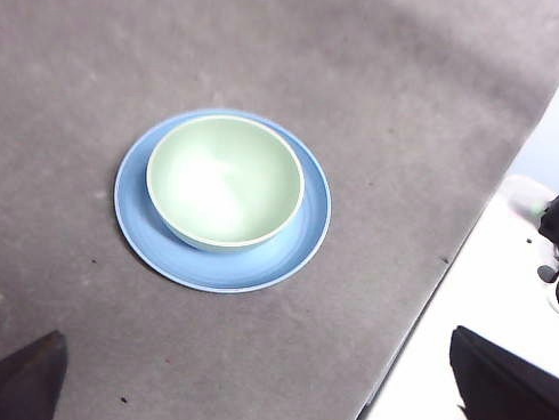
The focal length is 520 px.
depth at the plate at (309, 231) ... 0.490 metres.
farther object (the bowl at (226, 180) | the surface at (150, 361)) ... The bowl at (226, 180).
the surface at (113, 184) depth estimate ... 0.496 metres.
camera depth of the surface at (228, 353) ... 0.429 metres.
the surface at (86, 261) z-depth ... 0.448 metres.
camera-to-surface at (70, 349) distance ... 0.407 metres.
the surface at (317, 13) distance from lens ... 0.683 metres.
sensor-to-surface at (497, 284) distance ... 0.511 metres.
